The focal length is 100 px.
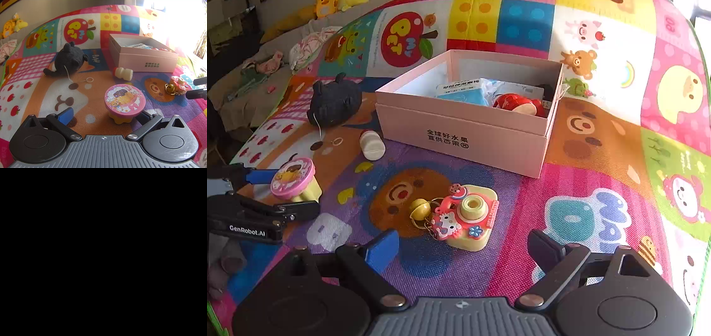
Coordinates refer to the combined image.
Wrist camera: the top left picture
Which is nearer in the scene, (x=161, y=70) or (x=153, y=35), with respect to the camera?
(x=161, y=70)

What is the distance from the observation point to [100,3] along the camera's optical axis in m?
0.903

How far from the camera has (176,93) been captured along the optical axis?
0.182 metres

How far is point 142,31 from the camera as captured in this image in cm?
42.1

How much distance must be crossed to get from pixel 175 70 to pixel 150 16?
354 millimetres

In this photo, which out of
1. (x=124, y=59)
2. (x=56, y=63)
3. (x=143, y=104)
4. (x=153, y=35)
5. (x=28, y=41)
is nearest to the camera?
(x=143, y=104)

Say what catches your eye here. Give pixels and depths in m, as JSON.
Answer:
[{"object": "pink-lidded toy", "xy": [124, 100], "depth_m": 0.123}, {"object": "bottle", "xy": [122, 74], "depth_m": 0.212}, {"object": "mat", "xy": [90, 72], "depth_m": 0.255}]

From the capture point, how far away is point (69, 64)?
20.4cm

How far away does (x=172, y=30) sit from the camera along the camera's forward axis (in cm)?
42.8

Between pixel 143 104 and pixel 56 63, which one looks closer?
pixel 143 104

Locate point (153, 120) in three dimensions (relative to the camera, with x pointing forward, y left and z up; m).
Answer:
(0.083, -0.049, -0.035)

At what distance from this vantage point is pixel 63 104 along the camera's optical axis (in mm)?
169

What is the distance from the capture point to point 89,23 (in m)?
0.373

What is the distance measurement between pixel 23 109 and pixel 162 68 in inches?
15.04

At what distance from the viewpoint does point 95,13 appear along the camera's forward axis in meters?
0.370

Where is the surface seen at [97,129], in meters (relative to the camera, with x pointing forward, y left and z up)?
(0.134, 0.010, -0.066)

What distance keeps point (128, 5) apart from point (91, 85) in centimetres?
53.9

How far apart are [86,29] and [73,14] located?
123 millimetres
